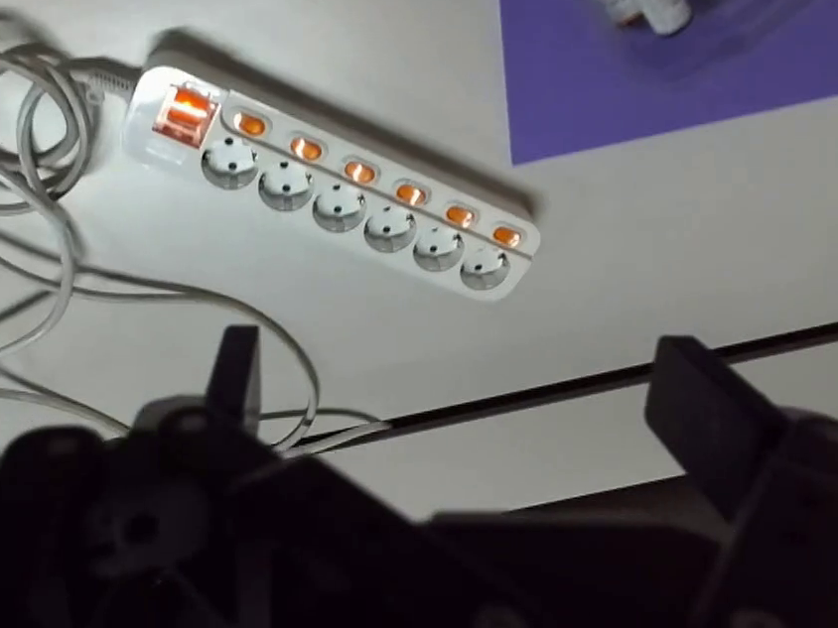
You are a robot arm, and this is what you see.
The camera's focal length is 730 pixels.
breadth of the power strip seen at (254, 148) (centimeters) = 8.2
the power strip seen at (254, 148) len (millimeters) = 307
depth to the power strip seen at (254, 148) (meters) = 0.487
